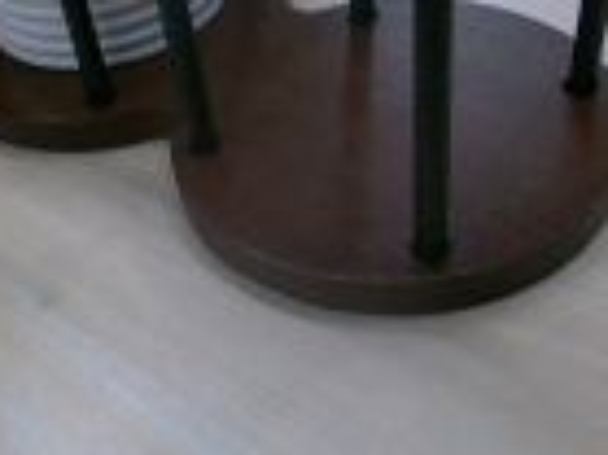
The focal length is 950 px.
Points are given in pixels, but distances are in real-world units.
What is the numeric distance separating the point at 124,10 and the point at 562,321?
137mm

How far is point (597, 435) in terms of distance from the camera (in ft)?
0.57

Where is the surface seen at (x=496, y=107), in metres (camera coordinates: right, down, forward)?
(0.045, -0.028, 0.229)

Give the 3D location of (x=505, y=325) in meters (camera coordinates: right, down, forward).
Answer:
(0.040, 0.020, 0.195)

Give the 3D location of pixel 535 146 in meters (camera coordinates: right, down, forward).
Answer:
(0.052, -0.018, 0.218)

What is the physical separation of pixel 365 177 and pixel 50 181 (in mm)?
84

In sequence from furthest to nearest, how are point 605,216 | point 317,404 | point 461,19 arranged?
1. point 461,19
2. point 605,216
3. point 317,404

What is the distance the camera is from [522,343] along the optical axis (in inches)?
7.52

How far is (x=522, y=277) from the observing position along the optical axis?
7.83 inches

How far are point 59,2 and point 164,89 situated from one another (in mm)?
35

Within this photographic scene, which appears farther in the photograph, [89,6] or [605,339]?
[89,6]

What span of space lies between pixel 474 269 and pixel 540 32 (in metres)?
0.09

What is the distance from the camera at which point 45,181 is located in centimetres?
24.4

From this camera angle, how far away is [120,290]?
21.3 cm

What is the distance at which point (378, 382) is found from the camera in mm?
188

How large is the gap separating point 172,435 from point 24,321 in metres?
0.05

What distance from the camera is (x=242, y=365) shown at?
19.4cm

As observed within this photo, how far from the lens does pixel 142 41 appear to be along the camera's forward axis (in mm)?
257

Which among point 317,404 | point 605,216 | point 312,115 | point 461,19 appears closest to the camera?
point 317,404

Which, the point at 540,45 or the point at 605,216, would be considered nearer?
the point at 605,216

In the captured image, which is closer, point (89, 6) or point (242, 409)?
point (242, 409)

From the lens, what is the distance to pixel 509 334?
193 mm

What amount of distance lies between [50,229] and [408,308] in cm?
9.2
